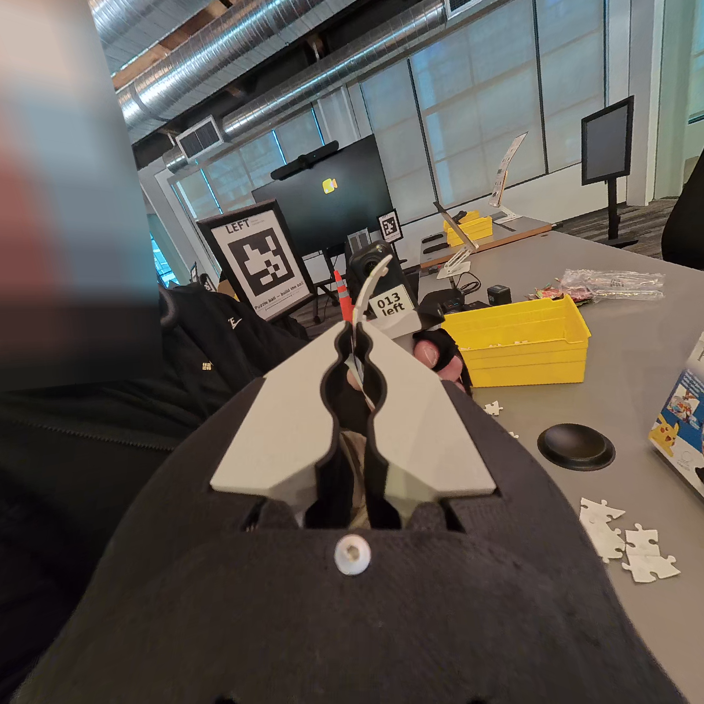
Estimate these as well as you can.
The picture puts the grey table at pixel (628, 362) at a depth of 55.7 centimeters.
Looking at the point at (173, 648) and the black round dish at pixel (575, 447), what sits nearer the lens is the point at (173, 648).
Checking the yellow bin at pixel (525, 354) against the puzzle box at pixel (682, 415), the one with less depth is the puzzle box.
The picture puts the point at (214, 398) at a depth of 39.6 centimeters.
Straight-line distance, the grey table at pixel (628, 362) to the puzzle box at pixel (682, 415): 25.1 centimeters.
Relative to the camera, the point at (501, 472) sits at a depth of 6.8 centimeters.
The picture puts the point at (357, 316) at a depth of 15.2 centimeters.
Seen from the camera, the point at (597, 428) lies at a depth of 45.5 centimeters.
